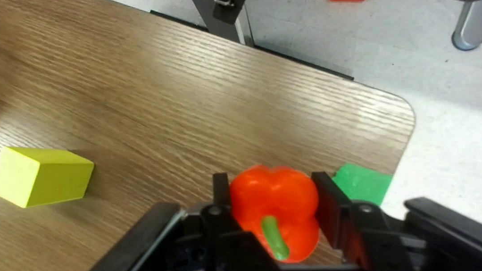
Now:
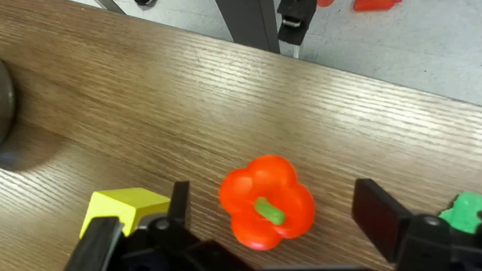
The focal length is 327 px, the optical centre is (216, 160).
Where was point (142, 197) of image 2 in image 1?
[52, 155]
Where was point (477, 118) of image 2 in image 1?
[362, 97]
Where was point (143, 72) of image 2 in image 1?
[73, 40]
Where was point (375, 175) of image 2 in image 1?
[272, 146]
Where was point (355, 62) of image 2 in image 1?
[327, 52]
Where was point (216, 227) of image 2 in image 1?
[132, 188]
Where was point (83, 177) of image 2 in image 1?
[13, 138]
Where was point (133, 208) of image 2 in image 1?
[38, 163]
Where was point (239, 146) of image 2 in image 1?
[156, 114]
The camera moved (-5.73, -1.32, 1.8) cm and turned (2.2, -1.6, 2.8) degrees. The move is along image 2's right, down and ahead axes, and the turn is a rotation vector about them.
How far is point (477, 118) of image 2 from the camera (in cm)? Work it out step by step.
In image 1: (362, 97)
Lens distortion: small
With the camera's turn undone = (362, 97) rotated by (-2.2, 1.6, -2.8) degrees = (369, 102)
Disparity in x = 369 − 477 = -108 px
Pixels from centre = 369 − 216 = 153 px
Depth = (focal length × move right − pixels from centre × move ahead) / disparity = (327 × (-5.73) − 153 × 1.8) / (-108) = (-1873.71 − 275.4) / (-108) = -2149.11 / (-108) = 19.9 cm
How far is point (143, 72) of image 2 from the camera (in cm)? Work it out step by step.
In image 1: (73, 40)
Lens distortion: small
With the camera's turn undone = (73, 40) rotated by (-2.2, 1.6, -2.8) degrees = (80, 62)
Disparity in x = 80 − 143 = -63 px
Pixels from centre = 80 − 216 = -136 px
Depth = (focal length × move right − pixels from centre × move ahead) / disparity = (327 × (-5.73) − (-136) × 1.8) / (-63) = (-1873.71 − (-244.8)) / (-63) = -1628.91 / (-63) = 25.9 cm
